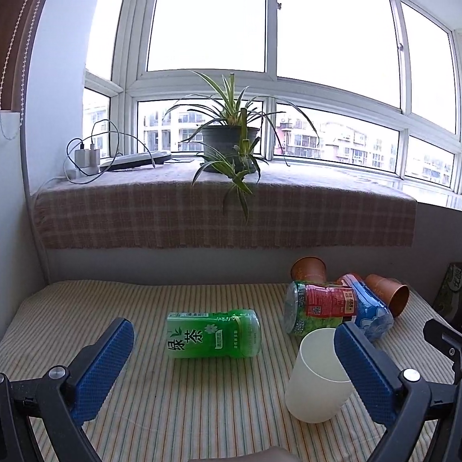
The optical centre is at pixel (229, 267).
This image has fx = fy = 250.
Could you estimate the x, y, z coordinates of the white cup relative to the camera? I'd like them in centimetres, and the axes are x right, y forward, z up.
(7.4, 18.8, -11.2)
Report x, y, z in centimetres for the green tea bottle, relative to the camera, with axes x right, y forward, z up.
(-2.2, 28.5, -10.0)
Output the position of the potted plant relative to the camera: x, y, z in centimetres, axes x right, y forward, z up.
(-1.0, 51.9, 26.7)
